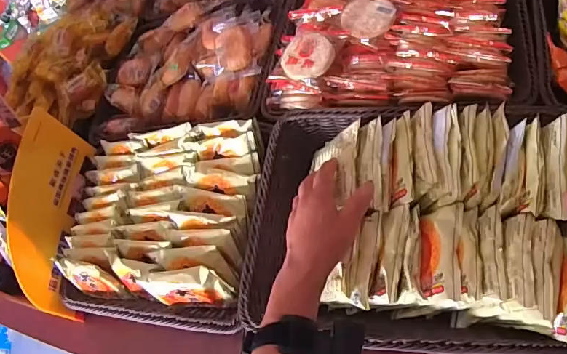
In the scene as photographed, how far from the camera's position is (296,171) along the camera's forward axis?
1.966 feet

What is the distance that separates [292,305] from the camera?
0.371m

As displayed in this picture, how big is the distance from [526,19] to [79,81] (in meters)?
0.816

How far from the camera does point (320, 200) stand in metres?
0.448

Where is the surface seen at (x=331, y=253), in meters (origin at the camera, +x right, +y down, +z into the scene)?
(0.044, 0.071, 0.410)

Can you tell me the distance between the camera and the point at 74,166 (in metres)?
0.750

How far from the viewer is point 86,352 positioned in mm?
753

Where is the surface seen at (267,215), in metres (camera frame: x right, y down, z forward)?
(-0.021, 0.048, 0.560)

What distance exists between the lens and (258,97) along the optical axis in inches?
26.76

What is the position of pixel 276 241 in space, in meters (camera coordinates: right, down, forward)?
(-0.010, 0.080, 0.558)

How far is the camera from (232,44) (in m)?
0.692

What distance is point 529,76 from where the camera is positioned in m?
0.517

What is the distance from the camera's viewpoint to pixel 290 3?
0.771 m
